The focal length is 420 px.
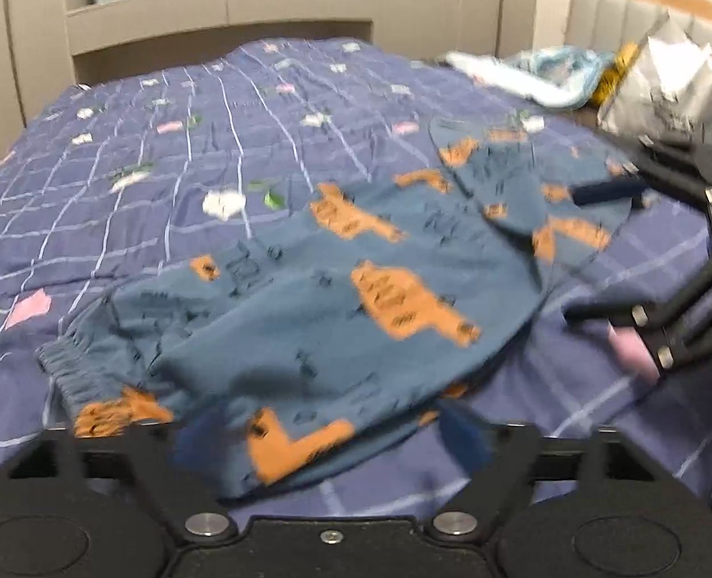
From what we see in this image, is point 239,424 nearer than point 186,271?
Yes

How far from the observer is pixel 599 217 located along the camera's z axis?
373 mm

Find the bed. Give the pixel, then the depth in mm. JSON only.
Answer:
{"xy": [158, 149], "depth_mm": 505}

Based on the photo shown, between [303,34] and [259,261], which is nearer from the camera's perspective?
[259,261]

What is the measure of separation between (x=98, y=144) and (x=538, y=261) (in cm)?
62.4

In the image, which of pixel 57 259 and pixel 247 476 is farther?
pixel 57 259

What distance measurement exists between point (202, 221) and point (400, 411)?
0.793 feet

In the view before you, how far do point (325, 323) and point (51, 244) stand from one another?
0.941ft

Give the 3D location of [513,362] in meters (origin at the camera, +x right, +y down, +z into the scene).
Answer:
(0.091, 0.042, 0.229)

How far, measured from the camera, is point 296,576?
46 mm

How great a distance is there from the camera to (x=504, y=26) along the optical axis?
6.411 feet

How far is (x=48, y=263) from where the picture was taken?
0.965 ft

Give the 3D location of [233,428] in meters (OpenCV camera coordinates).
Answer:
(-0.055, 0.063, 0.178)

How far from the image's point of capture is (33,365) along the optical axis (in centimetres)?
20.0

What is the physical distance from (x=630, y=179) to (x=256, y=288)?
0.254 m

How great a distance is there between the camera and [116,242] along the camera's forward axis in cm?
32.4

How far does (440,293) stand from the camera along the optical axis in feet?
0.871

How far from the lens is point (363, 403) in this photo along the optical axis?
197mm

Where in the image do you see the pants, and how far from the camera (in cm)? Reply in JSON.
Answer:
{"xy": [328, 307], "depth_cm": 23.6}
